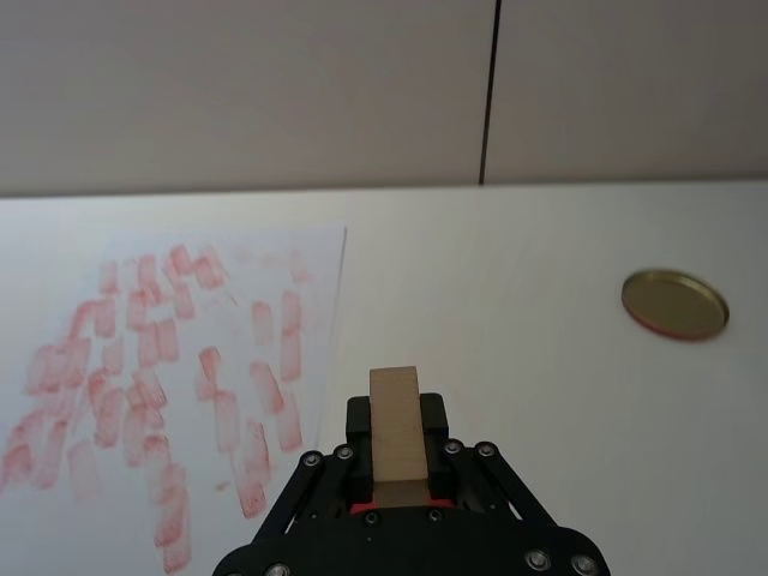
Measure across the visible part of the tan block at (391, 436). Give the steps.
Actual size ≈ 1.7 cm
Edge pixels: (371, 438), (424, 435)
Size in pixels = √((424 - 371)² + (438 - 435)²) = 53 px
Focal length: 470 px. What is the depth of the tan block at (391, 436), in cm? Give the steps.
Distance from the camera = focal length · actual size / size in pixels = 470 · 1.7 / 53 = 15.1 cm
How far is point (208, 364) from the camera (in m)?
0.31
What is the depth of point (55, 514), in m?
0.25
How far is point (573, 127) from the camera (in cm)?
39.4
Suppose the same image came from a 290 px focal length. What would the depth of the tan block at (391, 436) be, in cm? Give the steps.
Distance from the camera = focal length · actual size / size in pixels = 290 · 1.7 / 53 = 9.3 cm
